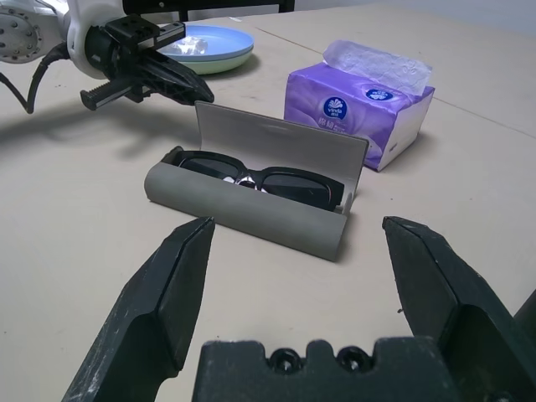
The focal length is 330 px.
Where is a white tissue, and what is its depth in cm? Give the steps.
Position in the image: (400, 73)
Edge pixels: (328, 47), (427, 82)
Apparent size = √((427 - 328)² + (82 - 47)²) = 105 px
Actual size ≈ 10.5 cm
Distance from the camera = focal length × actual size / apparent size = 330 × 10.5 / 105 = 33.0 cm
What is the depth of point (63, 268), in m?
0.20
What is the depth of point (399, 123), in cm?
29.3
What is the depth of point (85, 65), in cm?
29.9
